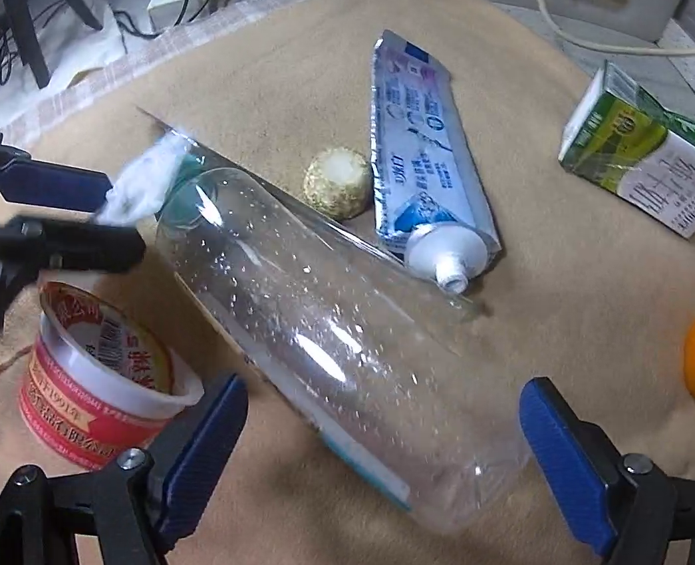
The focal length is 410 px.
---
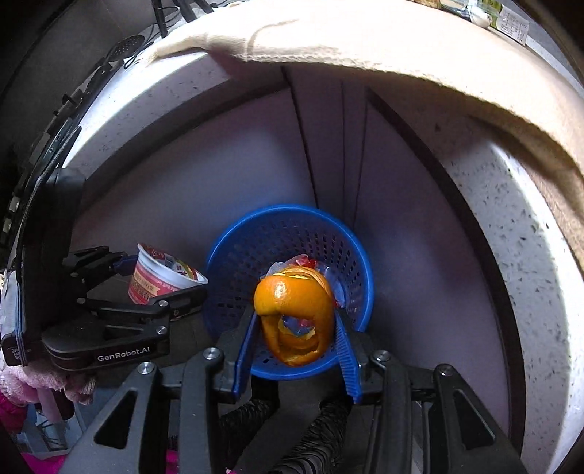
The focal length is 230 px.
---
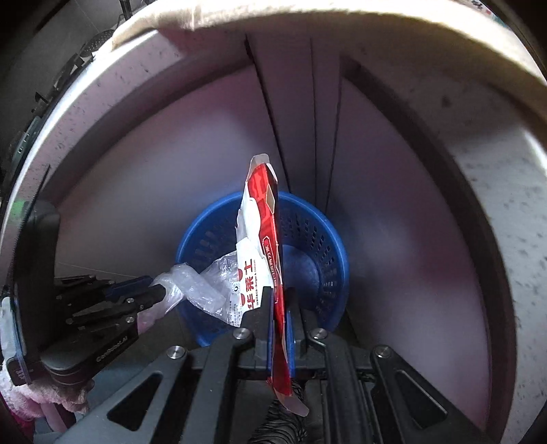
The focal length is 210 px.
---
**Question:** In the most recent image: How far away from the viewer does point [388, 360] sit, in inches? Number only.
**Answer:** 2.3

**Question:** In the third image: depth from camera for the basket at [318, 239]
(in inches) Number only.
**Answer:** 11.7

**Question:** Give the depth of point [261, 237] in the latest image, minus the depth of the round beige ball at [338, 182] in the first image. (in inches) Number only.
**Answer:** -2.5

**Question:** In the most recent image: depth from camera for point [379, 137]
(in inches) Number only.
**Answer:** 4.7

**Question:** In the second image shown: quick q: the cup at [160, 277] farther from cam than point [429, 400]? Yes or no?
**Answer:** Yes.

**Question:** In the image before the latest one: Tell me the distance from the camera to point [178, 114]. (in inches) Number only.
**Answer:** 5.3

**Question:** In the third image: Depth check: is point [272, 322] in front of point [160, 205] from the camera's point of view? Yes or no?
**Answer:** Yes.

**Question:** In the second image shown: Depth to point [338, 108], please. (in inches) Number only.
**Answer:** 7.7

